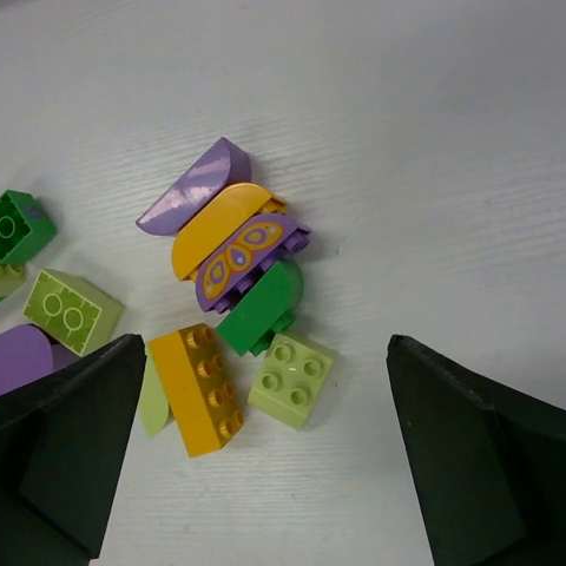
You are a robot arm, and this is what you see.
**To carry the lime green lego located at (297, 364) over to the orange-yellow lego located at (198, 388), should the arm head toward the left side of the frame?**
Yes.

**To stop the orange-yellow lego located at (198, 388) from being pushed sideways into the lime green lego located at (297, 364), which side of the orange-yellow lego located at (198, 388) should a stopper go on, left or right, as the camera sees it?**
Right.

